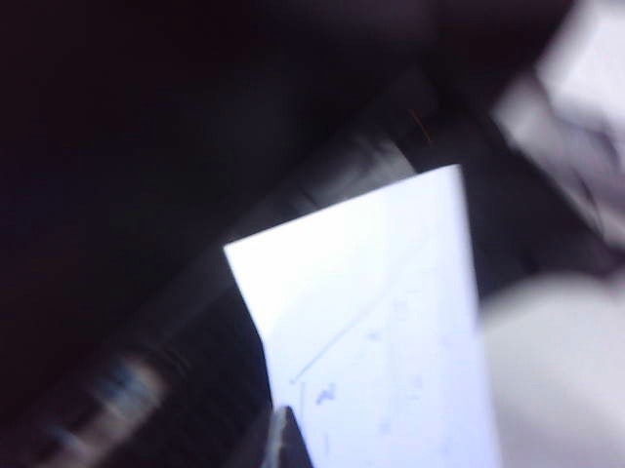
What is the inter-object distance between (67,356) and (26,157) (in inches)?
6.91

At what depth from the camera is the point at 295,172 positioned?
1.472 feet

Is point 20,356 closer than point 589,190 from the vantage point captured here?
Yes

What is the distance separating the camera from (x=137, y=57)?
28.4 centimetres

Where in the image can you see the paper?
[381, 332]

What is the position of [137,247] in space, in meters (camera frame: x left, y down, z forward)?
(0.146, 0.010, 0.355)

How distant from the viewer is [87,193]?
30.6 cm

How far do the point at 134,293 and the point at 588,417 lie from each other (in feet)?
1.451

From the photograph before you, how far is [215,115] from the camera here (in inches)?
13.60

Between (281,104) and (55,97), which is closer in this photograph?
(55,97)

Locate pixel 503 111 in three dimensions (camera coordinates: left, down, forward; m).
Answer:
(-0.272, -0.184, 0.663)

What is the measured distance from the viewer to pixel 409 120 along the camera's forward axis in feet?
2.123

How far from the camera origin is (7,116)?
0.832 ft

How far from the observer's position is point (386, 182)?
632 millimetres

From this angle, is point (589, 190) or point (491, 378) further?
point (589, 190)

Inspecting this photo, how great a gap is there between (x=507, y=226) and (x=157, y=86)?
1.446ft

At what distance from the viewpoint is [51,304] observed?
325mm

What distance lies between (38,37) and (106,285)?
0.185 meters
